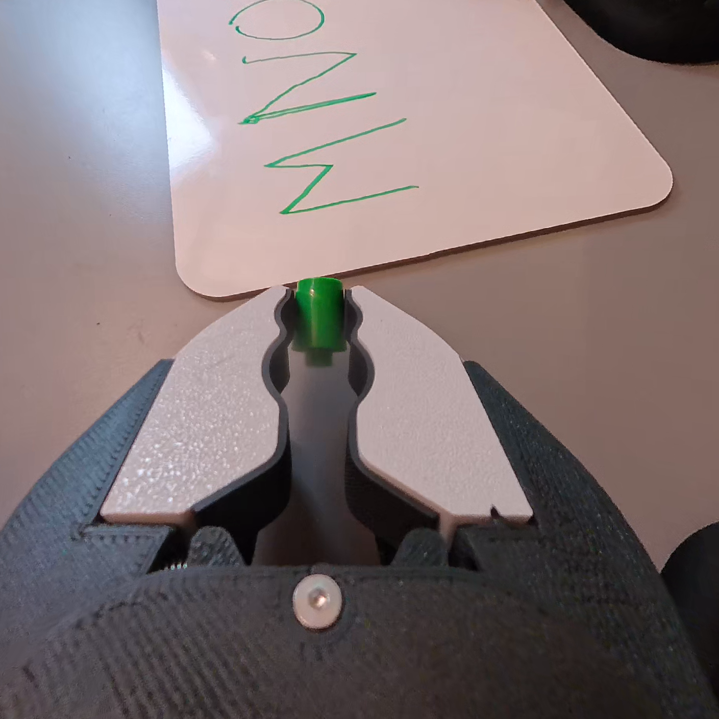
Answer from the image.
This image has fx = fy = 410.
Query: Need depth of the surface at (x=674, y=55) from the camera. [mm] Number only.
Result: 224
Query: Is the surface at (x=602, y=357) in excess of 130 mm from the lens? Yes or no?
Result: Yes
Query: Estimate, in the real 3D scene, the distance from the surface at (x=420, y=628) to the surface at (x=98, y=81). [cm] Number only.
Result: 29.7
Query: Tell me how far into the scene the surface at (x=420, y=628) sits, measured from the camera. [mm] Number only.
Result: 52
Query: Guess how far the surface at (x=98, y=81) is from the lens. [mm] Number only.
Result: 210
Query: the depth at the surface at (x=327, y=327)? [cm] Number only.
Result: 12.8
